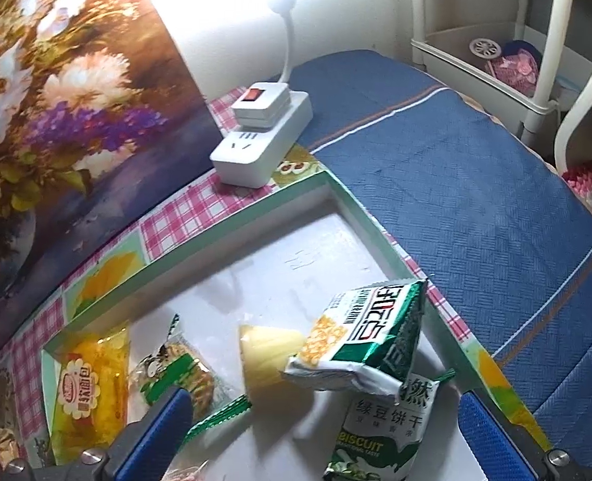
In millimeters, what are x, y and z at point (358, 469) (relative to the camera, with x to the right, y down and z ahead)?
(29, 108, 122)

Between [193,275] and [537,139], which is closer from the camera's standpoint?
[193,275]

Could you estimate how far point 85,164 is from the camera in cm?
24.6

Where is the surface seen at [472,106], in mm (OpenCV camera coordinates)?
(182, -152, 285)

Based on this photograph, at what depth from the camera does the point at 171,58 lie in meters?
0.233

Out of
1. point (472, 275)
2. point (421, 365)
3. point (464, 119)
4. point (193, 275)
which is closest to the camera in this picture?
point (421, 365)

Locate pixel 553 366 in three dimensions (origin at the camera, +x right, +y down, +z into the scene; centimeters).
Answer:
(16.3, 7.3, 14.2)

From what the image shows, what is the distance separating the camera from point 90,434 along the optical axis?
5.98 inches

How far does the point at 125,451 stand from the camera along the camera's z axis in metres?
0.062

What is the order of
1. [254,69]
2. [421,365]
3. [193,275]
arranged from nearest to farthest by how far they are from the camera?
[421,365]
[193,275]
[254,69]

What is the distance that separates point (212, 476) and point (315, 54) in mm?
480

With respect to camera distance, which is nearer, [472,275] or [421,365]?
[421,365]

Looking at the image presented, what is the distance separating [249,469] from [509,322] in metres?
0.188

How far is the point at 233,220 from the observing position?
0.223 metres

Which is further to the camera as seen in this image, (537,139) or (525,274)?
(537,139)

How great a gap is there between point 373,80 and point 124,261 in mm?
328

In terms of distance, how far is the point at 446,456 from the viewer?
13.3 cm

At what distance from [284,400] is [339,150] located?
20.9 cm

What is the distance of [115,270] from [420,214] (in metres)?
0.272

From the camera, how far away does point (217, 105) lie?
35.9 centimetres

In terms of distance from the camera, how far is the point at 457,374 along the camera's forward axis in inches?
5.89

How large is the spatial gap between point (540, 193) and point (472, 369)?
0.580ft

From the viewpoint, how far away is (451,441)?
0.137m
